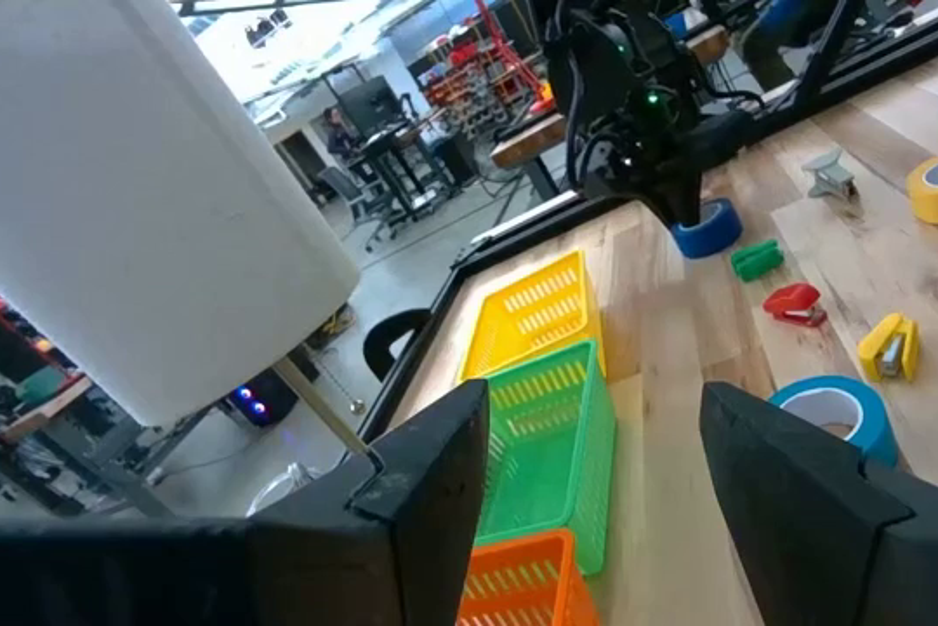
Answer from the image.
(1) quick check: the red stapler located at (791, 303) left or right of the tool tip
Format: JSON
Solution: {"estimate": "right"}
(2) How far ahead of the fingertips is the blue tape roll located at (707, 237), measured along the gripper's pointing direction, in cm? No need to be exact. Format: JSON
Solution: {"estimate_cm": 41}
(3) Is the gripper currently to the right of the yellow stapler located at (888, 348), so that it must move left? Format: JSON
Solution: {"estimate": false}
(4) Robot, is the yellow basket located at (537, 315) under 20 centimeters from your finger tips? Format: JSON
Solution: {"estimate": false}
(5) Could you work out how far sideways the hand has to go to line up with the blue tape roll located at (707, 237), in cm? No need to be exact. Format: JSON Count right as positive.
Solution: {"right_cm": 13}
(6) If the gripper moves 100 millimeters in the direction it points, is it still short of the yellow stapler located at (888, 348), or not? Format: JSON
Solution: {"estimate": true}
